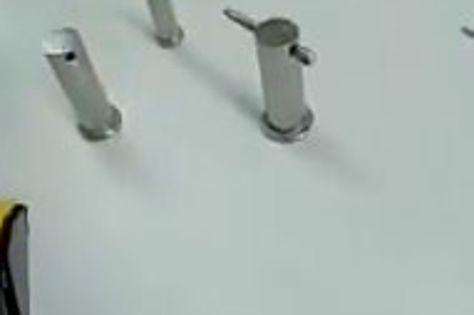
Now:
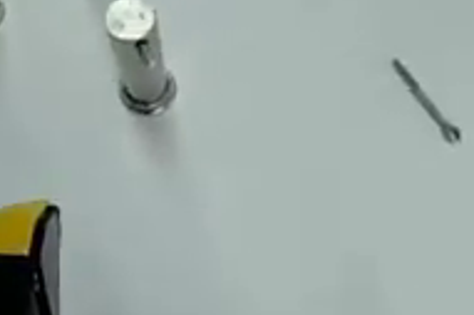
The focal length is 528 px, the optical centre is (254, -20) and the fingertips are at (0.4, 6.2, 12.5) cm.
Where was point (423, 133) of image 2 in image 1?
out of view
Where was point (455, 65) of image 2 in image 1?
out of view
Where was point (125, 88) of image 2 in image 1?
[271, 125]
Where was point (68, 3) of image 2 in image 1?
[180, 87]
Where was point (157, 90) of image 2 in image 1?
[300, 117]
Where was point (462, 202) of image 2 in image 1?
out of view
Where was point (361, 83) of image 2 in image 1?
[448, 51]
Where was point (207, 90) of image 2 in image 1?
[339, 102]
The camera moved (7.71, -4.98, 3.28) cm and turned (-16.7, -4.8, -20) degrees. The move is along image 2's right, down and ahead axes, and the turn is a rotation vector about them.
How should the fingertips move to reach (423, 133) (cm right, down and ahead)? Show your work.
In image 1: out of view, so can't triangulate
Depth by eye ≈ 23.5 cm
Right of the camera ≈ 8.0 cm
Down from the camera ≈ 7.3 cm
From the fingertips = (right, down, depth) − fingertips = (8.0, 7.3, 23.5) − (0.4, 6.2, 12.5) = (7.6, 1.1, 11.0) cm
Would closing now pinch that exact spot? no
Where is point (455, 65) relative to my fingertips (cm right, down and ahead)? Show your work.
In image 1: out of view, so can't triangulate
Depth by eye ≈ 25.8 cm
Right of the camera ≈ 10.4 cm
Down from the camera ≈ 4.4 cm
From the fingertips = (right, down, depth) − fingertips = (10.4, 4.4, 25.8) − (0.4, 6.2, 12.5) = (10.0, -1.8, 13.3) cm
Would closing now pinch that exact spot? no
